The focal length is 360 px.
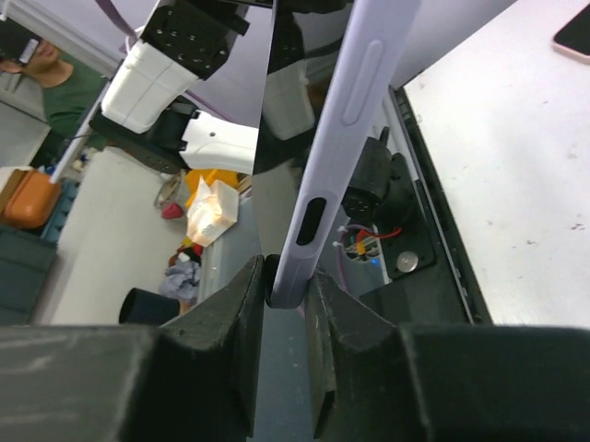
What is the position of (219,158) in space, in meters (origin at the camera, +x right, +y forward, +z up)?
(-0.093, 0.461, 0.077)

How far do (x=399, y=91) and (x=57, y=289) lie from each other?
2.21m

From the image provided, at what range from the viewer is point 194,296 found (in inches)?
93.90

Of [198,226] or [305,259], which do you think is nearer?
[305,259]

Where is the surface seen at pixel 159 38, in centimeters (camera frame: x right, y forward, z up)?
(-9.9, 26.4, 13.4)

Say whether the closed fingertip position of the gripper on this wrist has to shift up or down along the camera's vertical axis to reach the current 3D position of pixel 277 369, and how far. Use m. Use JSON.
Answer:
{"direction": "down", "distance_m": 0.223}

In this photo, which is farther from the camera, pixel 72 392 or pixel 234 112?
pixel 234 112

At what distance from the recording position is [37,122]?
8.584 feet

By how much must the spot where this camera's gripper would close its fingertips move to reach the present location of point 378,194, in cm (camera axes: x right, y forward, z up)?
(10.5, 28.4, 4.9)

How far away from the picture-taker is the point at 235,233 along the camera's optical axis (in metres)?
0.86

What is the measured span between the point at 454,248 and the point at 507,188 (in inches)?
3.66

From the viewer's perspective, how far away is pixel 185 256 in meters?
2.54

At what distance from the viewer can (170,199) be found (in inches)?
107.54

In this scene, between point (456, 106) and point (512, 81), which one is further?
point (456, 106)

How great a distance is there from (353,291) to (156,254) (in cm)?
237.6

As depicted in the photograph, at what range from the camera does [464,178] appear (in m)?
0.47

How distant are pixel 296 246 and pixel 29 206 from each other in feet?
8.20

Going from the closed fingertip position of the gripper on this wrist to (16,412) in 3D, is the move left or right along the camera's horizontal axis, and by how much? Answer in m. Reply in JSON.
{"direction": "left", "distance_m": 0.019}

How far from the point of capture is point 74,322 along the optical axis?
2068mm

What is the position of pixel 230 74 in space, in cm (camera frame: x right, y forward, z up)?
(-11.5, 65.9, 26.5)

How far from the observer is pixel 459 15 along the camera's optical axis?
586 mm

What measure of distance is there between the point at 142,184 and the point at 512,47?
2751mm

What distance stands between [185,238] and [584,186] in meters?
2.64

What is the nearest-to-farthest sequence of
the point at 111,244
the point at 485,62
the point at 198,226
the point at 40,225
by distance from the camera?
the point at 485,62 → the point at 198,226 → the point at 40,225 → the point at 111,244

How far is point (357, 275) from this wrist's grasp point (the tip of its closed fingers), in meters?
0.41

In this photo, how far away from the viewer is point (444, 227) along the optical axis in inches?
18.36

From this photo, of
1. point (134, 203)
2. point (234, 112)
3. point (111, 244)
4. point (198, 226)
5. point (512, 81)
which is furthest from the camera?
point (134, 203)
